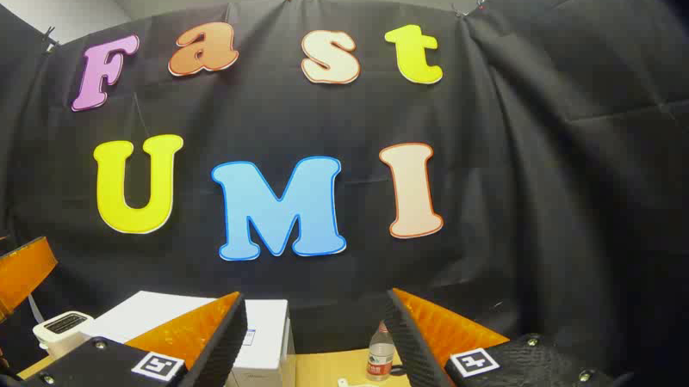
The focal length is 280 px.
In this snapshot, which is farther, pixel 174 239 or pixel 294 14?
pixel 294 14

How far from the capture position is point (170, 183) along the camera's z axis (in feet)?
2.05

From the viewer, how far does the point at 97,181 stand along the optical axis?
562 millimetres

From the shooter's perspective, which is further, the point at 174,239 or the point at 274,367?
the point at 174,239

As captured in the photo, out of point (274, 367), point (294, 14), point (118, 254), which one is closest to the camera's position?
point (274, 367)

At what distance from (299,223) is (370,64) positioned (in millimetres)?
580

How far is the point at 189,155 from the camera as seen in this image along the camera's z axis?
25.34 inches

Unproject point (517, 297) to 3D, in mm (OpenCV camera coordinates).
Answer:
(601, 407, 744)

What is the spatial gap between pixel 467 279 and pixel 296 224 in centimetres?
56.6

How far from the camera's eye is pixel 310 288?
698 mm

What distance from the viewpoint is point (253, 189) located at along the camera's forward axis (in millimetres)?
679

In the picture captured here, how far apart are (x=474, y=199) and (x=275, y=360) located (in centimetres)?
73.0

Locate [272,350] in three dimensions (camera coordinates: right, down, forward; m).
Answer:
(-0.113, 0.309, 0.390)

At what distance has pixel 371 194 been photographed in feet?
2.45

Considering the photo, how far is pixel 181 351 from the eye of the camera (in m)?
0.07

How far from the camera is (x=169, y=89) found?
624 mm

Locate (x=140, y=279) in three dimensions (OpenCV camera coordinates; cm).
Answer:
(-56.9, 29.5, 59.2)

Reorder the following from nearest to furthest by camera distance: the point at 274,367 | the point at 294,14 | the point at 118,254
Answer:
1. the point at 274,367
2. the point at 118,254
3. the point at 294,14

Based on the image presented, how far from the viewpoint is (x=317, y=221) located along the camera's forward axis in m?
0.71

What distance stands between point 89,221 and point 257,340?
64.8 centimetres

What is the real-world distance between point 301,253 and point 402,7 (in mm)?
1038

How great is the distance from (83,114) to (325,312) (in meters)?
1.03
